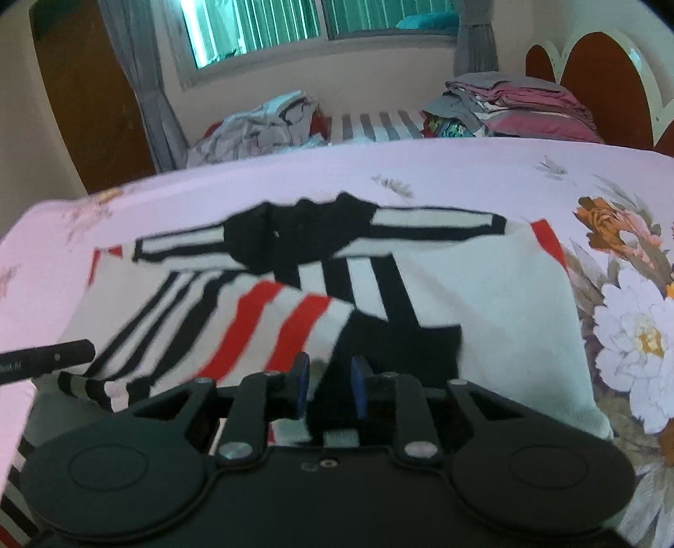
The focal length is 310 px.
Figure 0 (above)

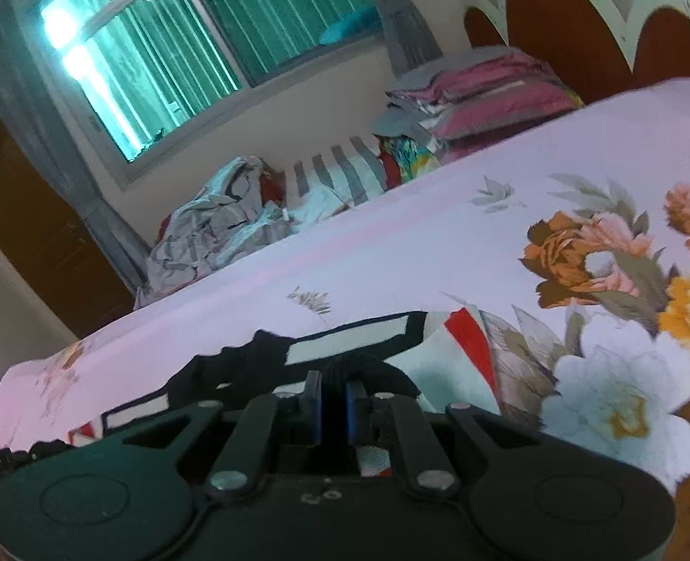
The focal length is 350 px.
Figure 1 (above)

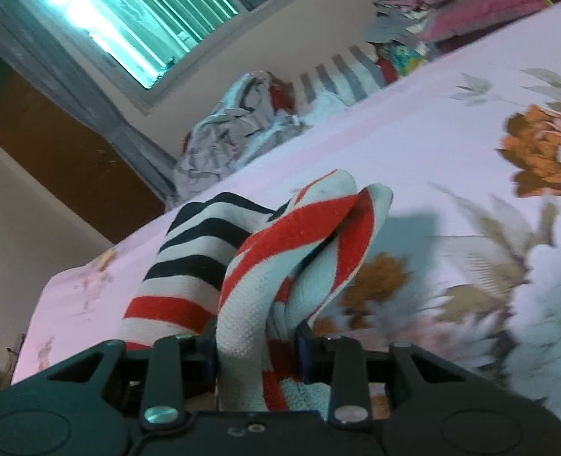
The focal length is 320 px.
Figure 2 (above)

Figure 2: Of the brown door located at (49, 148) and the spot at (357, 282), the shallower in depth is the spot at (357, 282).
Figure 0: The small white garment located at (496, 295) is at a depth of 19 cm.
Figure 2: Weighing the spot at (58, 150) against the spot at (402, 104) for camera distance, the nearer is the spot at (402, 104).
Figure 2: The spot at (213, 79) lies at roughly 167 cm from the camera.
